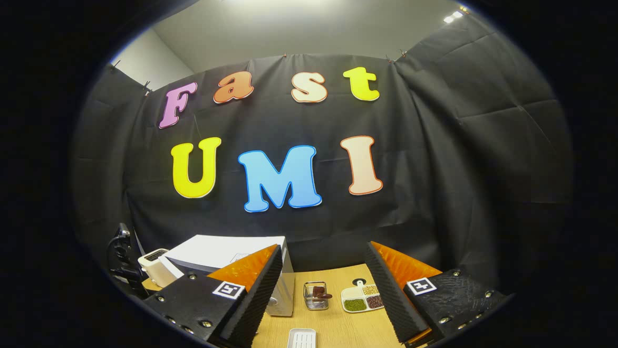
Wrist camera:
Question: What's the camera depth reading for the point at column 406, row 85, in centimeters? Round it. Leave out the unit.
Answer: 74

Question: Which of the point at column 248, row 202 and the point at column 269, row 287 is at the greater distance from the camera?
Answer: point at column 248, row 202

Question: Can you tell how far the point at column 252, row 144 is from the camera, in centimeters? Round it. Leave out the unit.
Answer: 72

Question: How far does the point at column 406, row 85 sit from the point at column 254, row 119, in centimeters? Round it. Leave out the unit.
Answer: 88

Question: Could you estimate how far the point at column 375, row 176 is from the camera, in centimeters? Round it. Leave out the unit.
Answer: 74

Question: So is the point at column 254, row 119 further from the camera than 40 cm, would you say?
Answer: Yep

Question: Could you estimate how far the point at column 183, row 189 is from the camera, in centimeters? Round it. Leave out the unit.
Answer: 67

